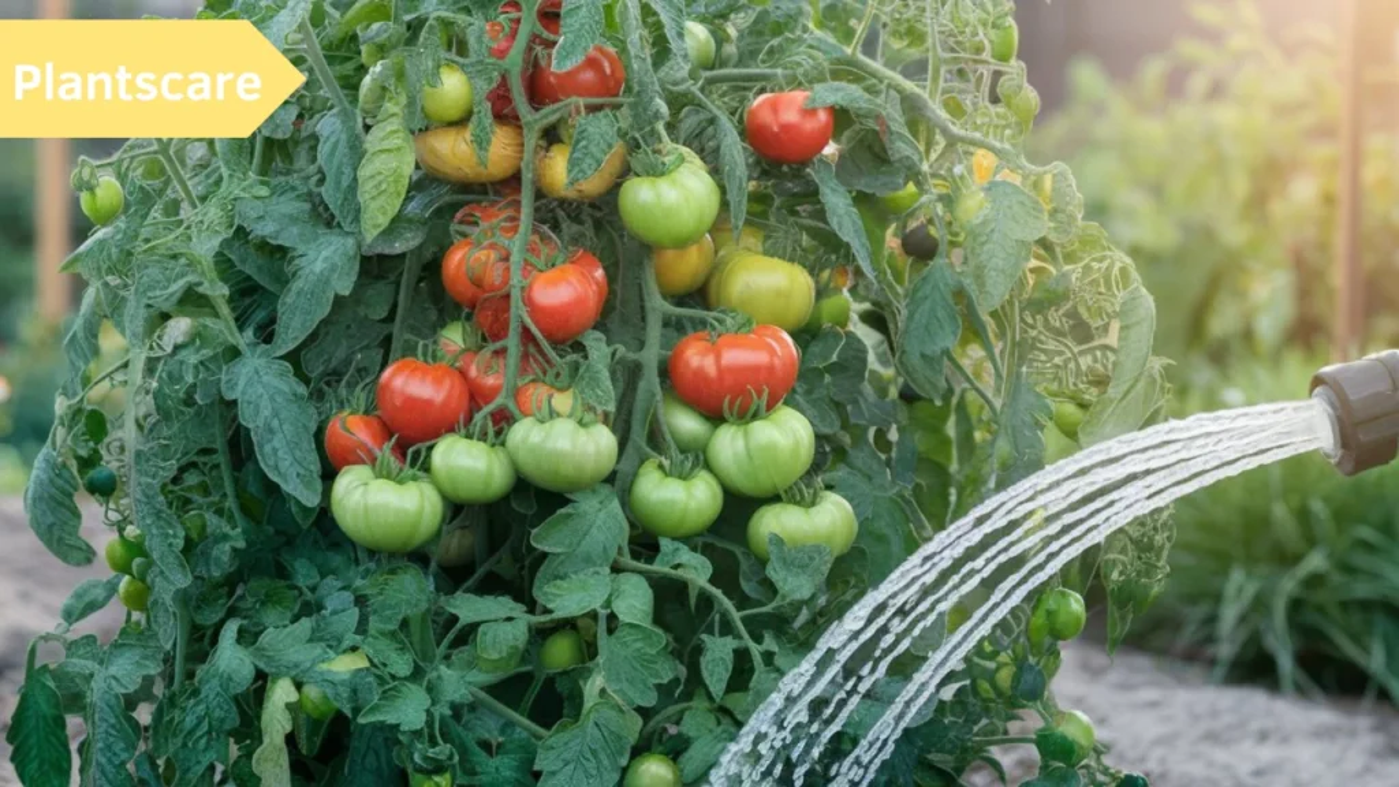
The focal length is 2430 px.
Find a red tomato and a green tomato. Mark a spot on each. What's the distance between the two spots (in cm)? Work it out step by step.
Red tomato: pixel (735, 369), depth ≈ 140.5 cm
Green tomato: pixel (562, 452), depth ≈ 136.5 cm
Difference across the image ≈ 10.9 cm
Depth difference = 140.5 - 136.5 = 4.0 cm
Distance = √(difference across the image² + depth difference²) = √(10.9² + 4.0²) = 11.6 cm
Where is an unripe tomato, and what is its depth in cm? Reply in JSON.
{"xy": [385, 510], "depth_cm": 137.0}
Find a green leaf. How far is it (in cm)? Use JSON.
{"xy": [276, 424], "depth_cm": 138.5}
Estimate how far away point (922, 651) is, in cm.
150.7
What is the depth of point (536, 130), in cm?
140.4
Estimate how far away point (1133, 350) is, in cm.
151.9
